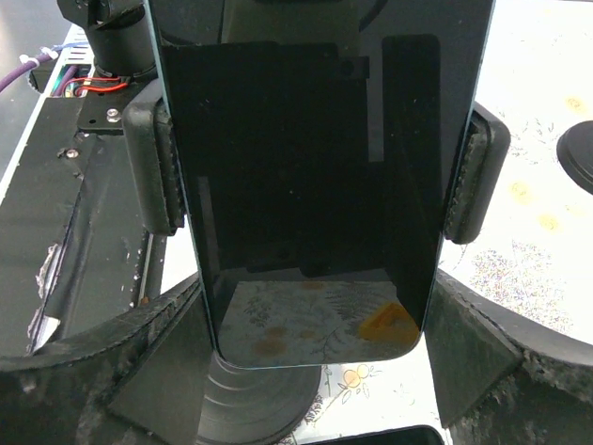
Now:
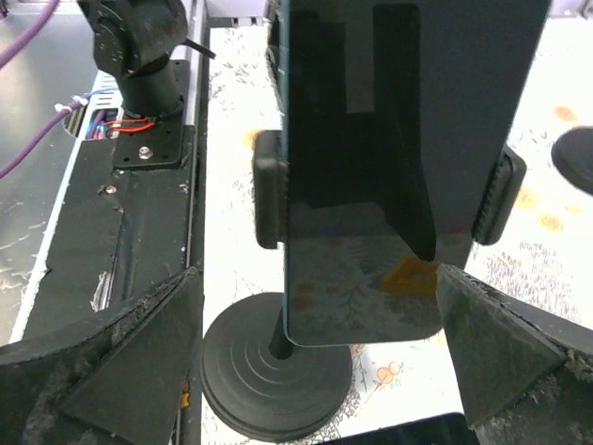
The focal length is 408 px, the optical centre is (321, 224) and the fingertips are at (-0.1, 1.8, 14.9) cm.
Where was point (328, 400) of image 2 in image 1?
[290, 408]
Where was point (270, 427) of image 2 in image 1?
[224, 440]
